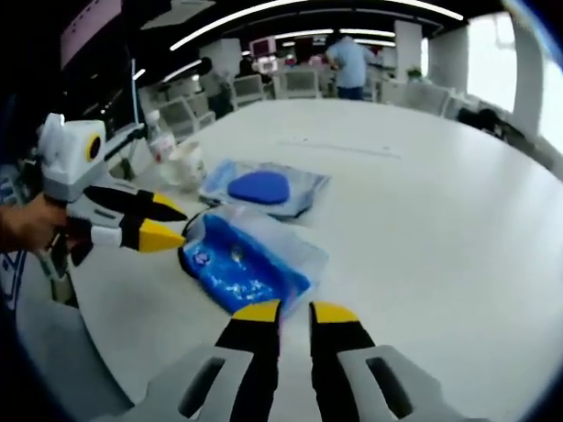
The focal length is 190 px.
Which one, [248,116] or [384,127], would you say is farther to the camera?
[248,116]

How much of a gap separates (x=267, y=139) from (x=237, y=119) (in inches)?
13.56

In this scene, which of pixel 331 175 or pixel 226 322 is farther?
pixel 331 175

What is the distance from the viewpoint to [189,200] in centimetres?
34.3

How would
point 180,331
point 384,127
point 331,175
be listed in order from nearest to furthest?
point 180,331
point 331,175
point 384,127

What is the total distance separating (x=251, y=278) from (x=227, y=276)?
0.084 feet

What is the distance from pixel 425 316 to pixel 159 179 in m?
0.604

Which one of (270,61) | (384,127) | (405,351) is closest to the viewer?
(405,351)

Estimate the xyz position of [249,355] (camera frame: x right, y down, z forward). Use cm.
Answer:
(-1.2, 4.9, 5.3)

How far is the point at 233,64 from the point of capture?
341.4 centimetres

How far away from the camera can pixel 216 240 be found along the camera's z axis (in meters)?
0.200

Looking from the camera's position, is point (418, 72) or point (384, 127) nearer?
point (384, 127)

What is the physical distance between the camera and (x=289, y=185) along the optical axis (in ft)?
0.989

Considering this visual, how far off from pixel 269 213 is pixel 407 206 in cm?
20.6

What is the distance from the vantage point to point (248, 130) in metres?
0.589

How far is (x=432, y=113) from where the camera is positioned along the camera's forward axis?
116.0cm

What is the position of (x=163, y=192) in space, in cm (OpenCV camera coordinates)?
(-27.3, -4.5, 38.9)

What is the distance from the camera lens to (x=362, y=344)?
0.059 meters

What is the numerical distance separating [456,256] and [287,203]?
0.251m

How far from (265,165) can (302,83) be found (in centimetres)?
230.5

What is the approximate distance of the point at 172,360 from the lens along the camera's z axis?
13.7cm

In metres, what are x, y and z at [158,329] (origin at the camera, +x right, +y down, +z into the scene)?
(-0.149, 0.138, 0.163)

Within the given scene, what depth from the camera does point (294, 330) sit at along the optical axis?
15.7 centimetres
